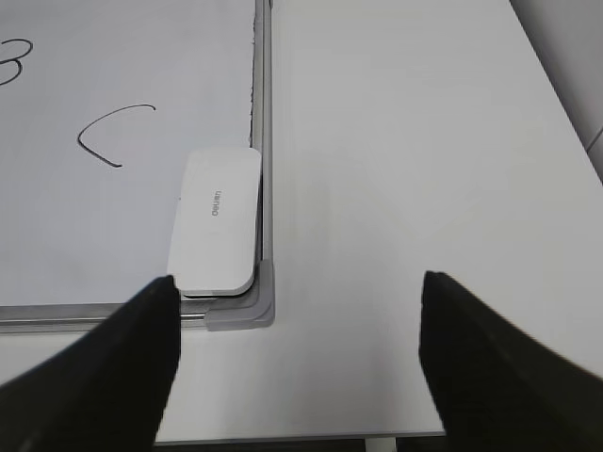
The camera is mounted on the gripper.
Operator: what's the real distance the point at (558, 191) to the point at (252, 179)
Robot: 263 mm
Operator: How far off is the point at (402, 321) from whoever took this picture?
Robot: 337 mm
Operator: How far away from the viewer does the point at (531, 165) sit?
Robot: 420 mm
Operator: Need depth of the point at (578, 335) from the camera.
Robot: 330 mm
